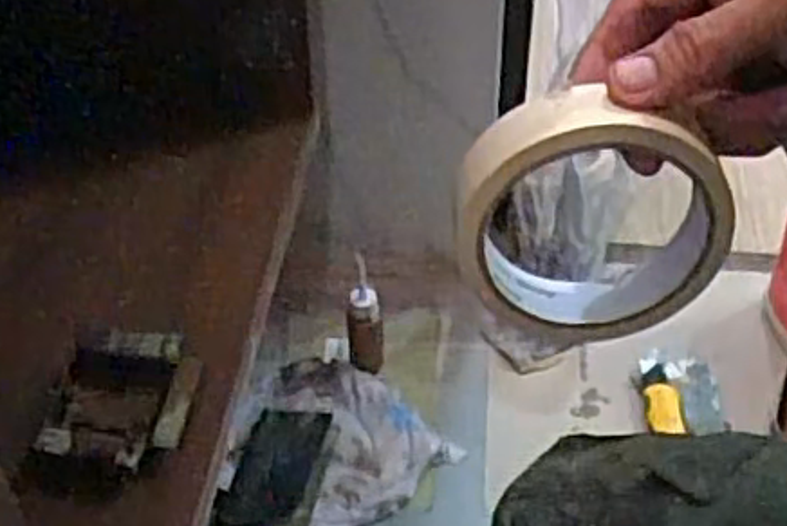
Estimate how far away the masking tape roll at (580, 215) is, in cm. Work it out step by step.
Edges: (456, 215), (736, 215)
True span ≈ 10.0 cm
Span in the image = 736 − 456 = 280 px
Focal length ≈ 1100 px
Depth = focal length × true span / span in the image = 1100 × 10.0 / 280 = 39.3 cm
